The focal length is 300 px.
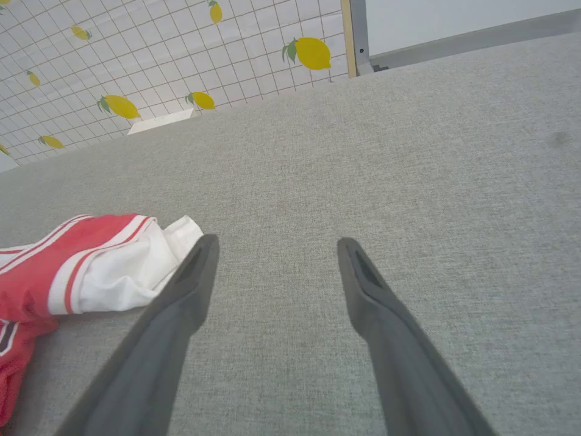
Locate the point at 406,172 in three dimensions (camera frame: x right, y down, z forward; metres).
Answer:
(0.082, -0.032, 0.220)

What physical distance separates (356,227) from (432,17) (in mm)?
938

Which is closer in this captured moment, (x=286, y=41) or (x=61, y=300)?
(x=61, y=300)

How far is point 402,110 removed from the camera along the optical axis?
0.885ft

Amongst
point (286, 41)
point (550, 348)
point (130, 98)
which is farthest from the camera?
point (130, 98)

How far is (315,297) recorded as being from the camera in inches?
6.92

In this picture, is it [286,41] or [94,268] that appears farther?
[286,41]

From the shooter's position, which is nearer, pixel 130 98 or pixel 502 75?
pixel 502 75

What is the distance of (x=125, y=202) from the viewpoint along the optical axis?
27.6cm

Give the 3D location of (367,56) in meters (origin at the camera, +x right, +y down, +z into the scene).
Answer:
(0.236, -0.494, 0.933)

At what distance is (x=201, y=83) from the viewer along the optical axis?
82.4 centimetres

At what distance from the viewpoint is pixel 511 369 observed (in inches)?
5.42

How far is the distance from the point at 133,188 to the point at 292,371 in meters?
0.234

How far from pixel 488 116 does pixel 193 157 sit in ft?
0.851

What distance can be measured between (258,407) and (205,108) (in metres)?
0.867

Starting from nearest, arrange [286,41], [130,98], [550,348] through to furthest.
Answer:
1. [550,348]
2. [286,41]
3. [130,98]

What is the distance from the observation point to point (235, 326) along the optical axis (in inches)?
6.92

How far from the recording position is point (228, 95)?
850mm

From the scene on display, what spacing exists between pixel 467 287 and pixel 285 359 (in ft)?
0.334

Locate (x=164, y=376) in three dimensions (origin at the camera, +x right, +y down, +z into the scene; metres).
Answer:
(-0.027, 0.035, 0.064)

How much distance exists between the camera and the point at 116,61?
77.2 cm

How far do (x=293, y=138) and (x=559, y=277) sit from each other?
0.208 meters

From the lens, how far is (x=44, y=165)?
0.400 metres
